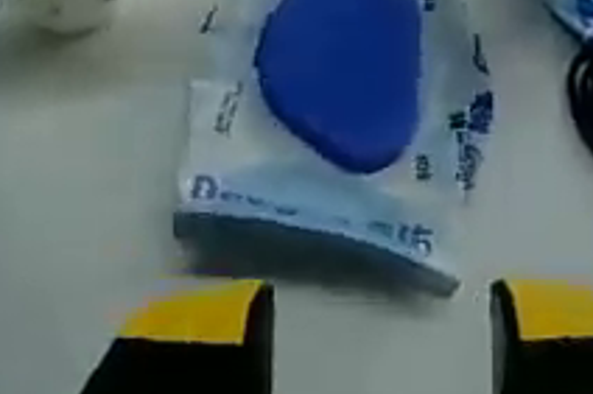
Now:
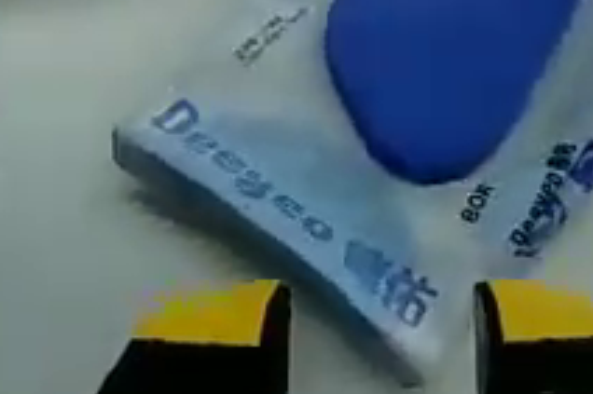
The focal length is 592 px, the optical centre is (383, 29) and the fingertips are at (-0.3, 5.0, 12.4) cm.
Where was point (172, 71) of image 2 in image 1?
[175, 140]
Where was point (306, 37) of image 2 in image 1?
[252, 101]
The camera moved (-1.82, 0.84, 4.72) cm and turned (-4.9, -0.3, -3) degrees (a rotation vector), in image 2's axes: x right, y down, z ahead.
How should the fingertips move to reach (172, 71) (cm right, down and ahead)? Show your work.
In image 1: (175, 140)
Lens distortion: too large to triangulate
Estimated depth ≈ 18.0 cm
Right of the camera ≈ -6.7 cm
Down from the camera ≈ 1.3 cm
From the fingertips = (right, down, depth) − fingertips = (-6.7, 1.3, 18.0) − (-0.3, 5.0, 12.4) = (-6.4, -3.7, 5.6) cm
Between the fingers? no
